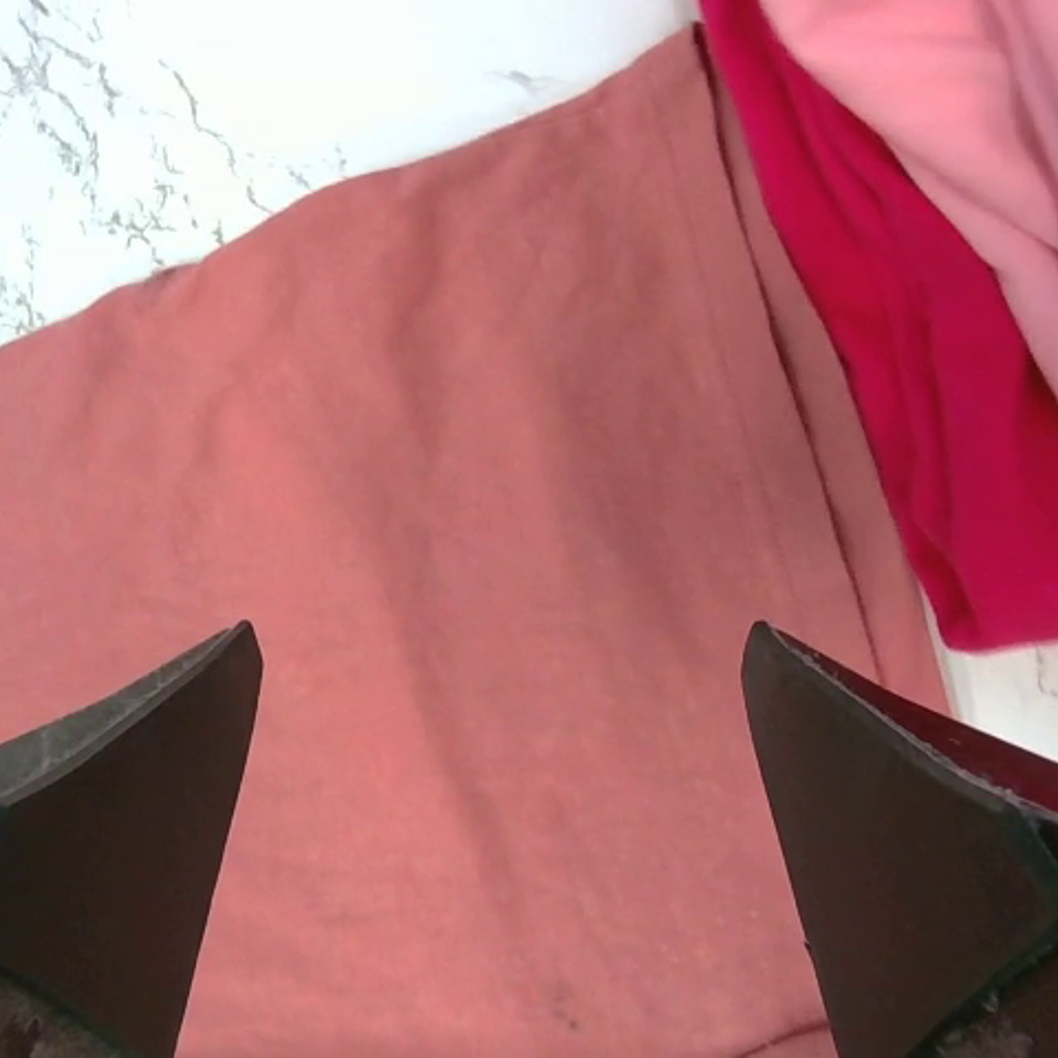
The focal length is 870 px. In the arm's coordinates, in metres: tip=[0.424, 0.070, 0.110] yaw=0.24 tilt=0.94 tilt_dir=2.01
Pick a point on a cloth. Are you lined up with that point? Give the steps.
Cloth: at (1021, 549)
Where the gripper would land if lowered vertically: (592, 622)
Error right in the picture ≈ 0.094 m
Error up in the picture ≈ 0.017 m
Picture right, in the arm's axes = (cos(yaw), sin(yaw)) = (cos(0.24), sin(0.24)) = (0.971, 0.238)
Picture up, in the arm's axes = (-sin(yaw), cos(yaw)) = (-0.238, 0.971)
Move = error right × picture right + error up × picture up = 0.094 × (0.971, 0.238) + 0.017 × (-0.238, 0.971) = (0.087, 0.039) m
Goal = tip + move = (0.424, 0.070) + (0.087, 0.039) = (0.511, 0.109) m
Distance to move = √(0.087² + 0.039²) = 0.095 m
Lined up (within 0.02 m)? 0.095 ≥ 0.02, so no
